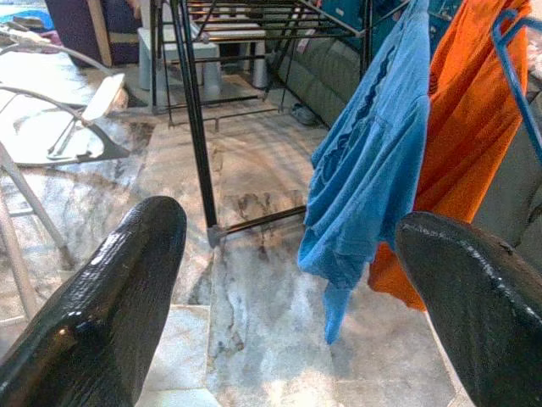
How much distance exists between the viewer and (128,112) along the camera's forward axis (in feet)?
4.866

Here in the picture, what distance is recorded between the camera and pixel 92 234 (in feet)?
3.343

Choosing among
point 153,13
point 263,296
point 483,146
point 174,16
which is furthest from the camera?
point 153,13

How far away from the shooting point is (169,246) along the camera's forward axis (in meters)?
0.085

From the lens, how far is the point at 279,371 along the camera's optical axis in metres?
0.825

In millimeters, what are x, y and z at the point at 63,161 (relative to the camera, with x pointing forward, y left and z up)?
(1199, 746, 146)

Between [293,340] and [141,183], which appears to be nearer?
[293,340]

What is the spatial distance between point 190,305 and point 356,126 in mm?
651

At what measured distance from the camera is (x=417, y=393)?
2.739 feet

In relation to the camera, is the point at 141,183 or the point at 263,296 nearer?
the point at 263,296

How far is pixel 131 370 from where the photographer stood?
0.226 feet

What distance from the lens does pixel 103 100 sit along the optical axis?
3.954ft

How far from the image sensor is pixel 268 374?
818 mm

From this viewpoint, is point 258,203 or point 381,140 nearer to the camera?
point 381,140

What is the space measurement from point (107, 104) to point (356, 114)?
982 mm

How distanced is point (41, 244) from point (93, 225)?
142 mm

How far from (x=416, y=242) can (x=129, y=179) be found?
1240 mm

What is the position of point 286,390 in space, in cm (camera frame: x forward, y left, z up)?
(79.8, -2.1, -43.2)

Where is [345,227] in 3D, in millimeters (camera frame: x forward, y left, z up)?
(418, -82, -29)

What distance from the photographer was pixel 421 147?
14.16 inches

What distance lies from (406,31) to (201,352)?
2.554 feet

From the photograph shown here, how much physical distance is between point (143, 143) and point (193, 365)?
88.0cm

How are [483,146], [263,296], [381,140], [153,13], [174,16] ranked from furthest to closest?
1. [153,13]
2. [263,296]
3. [174,16]
4. [483,146]
5. [381,140]
